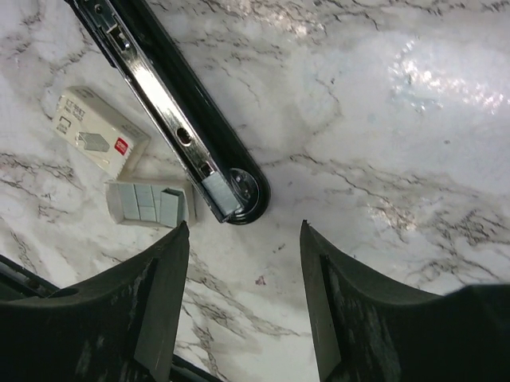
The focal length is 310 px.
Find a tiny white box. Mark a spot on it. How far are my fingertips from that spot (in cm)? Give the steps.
Where the fingertips would meet: at (244, 234), depth: about 14.9 cm
Tiny white box: at (85, 121), depth: about 18.6 cm
Ahead = object depth - fingertip depth = 18.6 - 14.9 = 3.7 cm
Right of the fingertips: about -9.7 cm
Down from the fingertips: about -6.2 cm
Total distance = sqrt(ahead^2 + right^2 + down^2) = sqrt(3.7^2 + (-9.7)^2 + (-6.2)^2) = 12.1 cm
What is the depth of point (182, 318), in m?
0.242
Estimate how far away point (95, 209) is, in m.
0.228
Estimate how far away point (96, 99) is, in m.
0.191
